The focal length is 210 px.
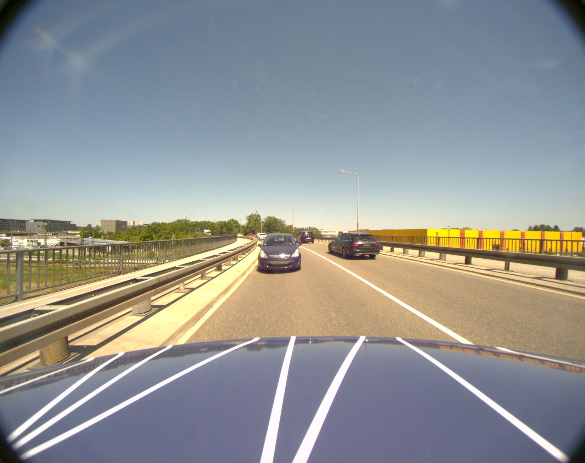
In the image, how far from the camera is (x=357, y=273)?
303 inches

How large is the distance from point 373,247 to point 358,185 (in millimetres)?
16745

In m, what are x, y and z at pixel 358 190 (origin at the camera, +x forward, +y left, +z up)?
(24.99, -7.91, 5.22)

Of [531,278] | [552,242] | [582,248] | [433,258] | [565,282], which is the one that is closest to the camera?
[565,282]

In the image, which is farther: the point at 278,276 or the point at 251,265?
the point at 251,265

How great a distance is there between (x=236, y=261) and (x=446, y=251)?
371 inches

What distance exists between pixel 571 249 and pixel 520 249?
5.03ft

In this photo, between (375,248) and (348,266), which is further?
(375,248)

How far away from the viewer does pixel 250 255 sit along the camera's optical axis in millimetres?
13549

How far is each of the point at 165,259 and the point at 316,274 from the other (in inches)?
255

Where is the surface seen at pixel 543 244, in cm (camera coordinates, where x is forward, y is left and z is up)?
(785, -953, -42)

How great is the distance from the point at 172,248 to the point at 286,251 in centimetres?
543

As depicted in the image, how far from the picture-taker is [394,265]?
9383mm

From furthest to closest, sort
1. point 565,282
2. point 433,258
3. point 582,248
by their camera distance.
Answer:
1. point 433,258
2. point 582,248
3. point 565,282

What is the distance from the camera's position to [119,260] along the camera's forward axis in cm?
634

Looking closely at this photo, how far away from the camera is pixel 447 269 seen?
7954 mm

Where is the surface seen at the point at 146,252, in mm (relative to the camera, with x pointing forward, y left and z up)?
(7576, 5416, -678)

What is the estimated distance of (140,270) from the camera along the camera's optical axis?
725 cm

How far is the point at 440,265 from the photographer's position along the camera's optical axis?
858 cm

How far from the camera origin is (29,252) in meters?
78.6

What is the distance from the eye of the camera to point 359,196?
2500 centimetres

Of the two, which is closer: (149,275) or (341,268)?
(149,275)

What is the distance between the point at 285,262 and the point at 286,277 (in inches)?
22.4
